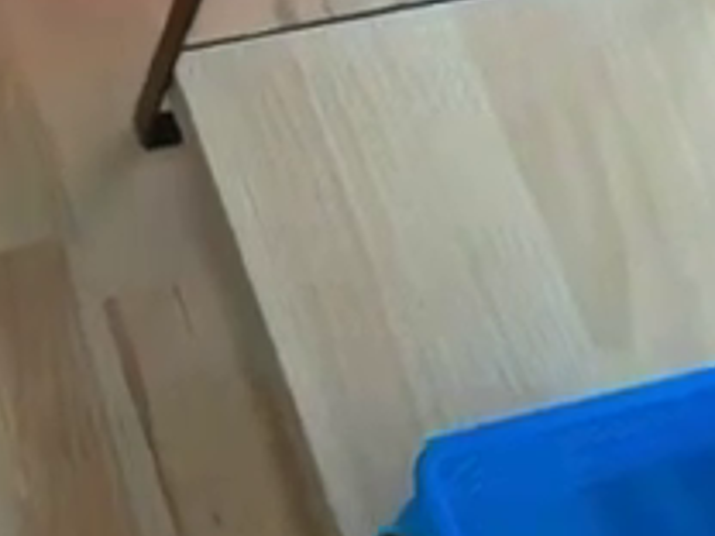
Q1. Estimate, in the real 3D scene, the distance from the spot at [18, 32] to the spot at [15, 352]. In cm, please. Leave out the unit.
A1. 10.9

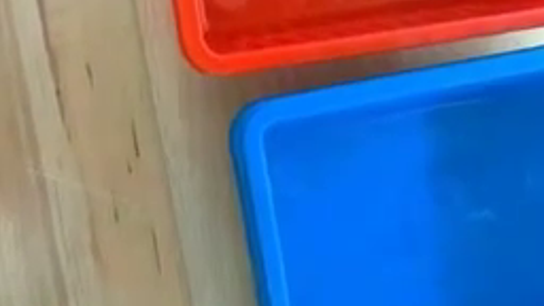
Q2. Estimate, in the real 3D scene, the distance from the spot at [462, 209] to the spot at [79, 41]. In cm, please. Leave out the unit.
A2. 17.8

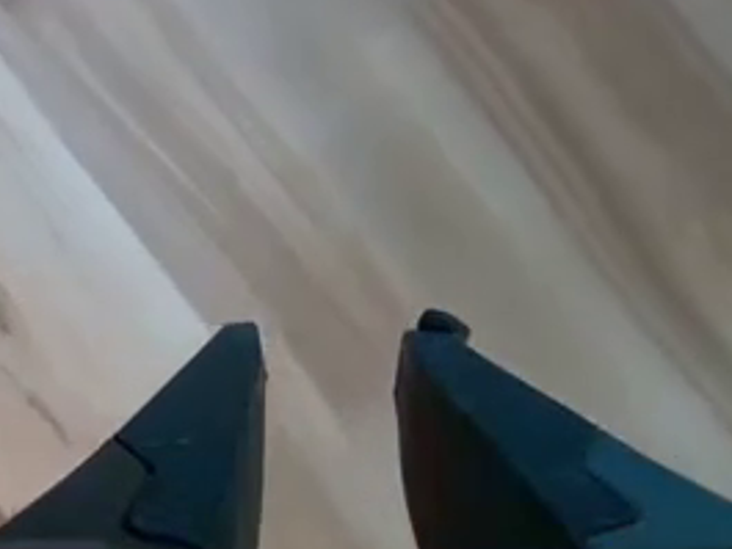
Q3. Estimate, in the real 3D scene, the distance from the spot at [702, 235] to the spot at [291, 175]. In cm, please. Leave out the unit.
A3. 11.9

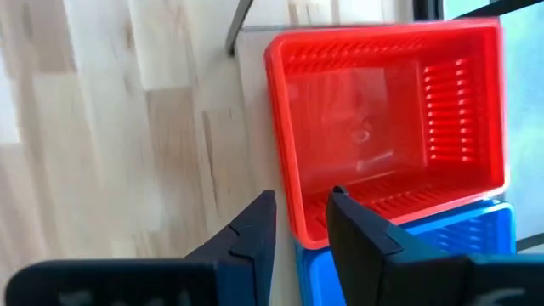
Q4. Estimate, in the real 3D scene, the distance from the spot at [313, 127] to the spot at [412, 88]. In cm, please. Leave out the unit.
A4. 10.0

